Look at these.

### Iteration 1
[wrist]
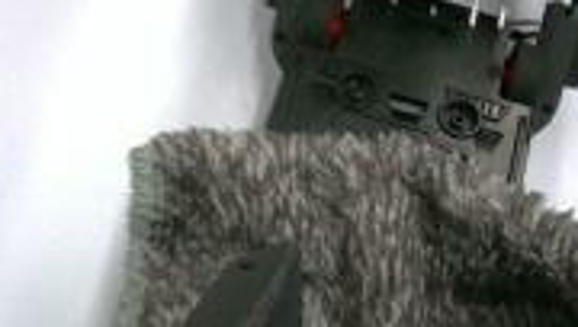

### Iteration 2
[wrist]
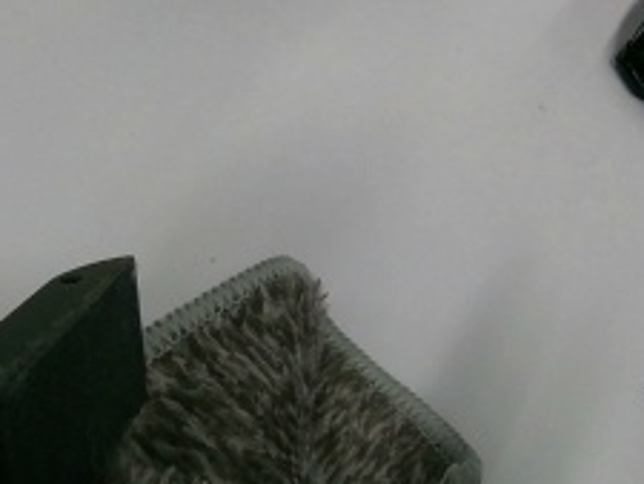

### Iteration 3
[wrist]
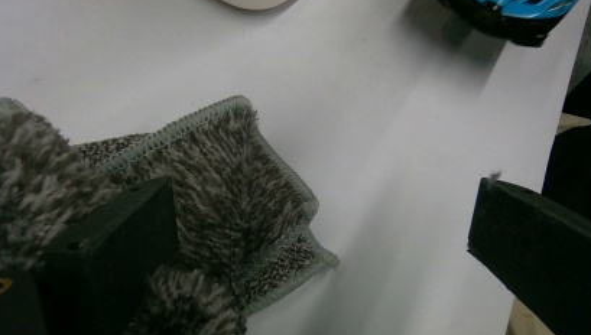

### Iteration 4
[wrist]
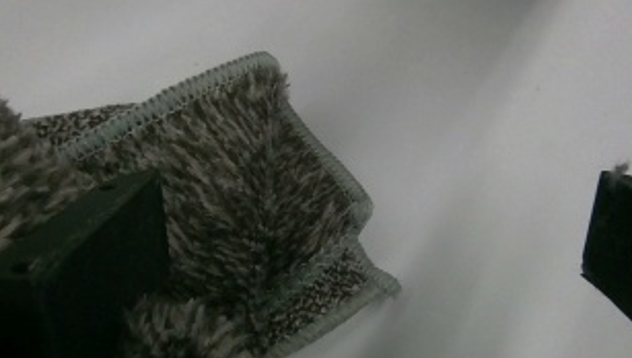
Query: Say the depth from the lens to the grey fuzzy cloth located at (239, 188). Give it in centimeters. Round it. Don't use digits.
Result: Fourteen centimetres
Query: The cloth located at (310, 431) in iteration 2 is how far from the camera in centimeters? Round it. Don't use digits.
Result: Twelve centimetres
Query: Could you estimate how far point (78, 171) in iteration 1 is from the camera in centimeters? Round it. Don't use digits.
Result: Twenty-one centimetres
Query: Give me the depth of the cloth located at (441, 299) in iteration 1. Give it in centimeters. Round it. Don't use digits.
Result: Sixteen centimetres
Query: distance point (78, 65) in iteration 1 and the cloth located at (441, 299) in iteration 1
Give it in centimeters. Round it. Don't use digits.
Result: Thirteen centimetres
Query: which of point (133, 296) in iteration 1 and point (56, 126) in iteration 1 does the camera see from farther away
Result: Point (56, 126) in iteration 1
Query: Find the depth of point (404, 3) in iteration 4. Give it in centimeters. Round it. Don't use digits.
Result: Nineteen centimetres
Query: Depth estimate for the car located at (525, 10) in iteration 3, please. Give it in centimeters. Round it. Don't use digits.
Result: Seventeen centimetres
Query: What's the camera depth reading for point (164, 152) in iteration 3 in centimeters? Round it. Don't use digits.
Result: Twelve centimetres
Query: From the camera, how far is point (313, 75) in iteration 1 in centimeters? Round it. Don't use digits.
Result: Nineteen centimetres
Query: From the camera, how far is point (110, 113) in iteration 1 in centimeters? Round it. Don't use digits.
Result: Twenty-two centimetres
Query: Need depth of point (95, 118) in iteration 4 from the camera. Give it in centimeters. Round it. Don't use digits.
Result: Thirteen centimetres
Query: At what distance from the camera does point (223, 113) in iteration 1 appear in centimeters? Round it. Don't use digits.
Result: Twenty-two centimetres
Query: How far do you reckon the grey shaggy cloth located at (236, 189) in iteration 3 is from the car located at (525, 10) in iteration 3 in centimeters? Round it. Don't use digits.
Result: Eighteen centimetres
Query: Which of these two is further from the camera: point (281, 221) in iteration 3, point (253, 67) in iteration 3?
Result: Point (253, 67) in iteration 3
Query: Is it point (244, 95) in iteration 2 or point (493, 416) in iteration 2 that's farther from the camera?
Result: Point (244, 95) in iteration 2
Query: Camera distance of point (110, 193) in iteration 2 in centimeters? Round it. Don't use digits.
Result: Seventeen centimetres
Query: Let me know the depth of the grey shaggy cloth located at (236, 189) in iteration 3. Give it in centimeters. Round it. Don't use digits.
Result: Fourteen centimetres
